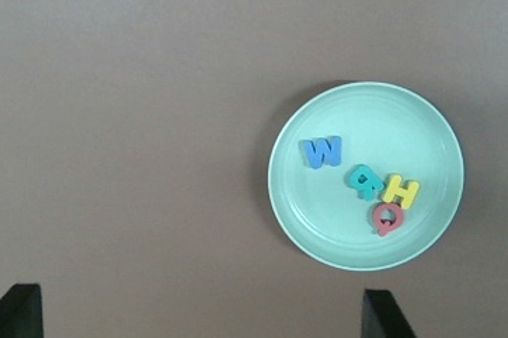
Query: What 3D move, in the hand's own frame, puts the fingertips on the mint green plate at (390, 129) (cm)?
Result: right by 17, then up by 1, then forward by 41
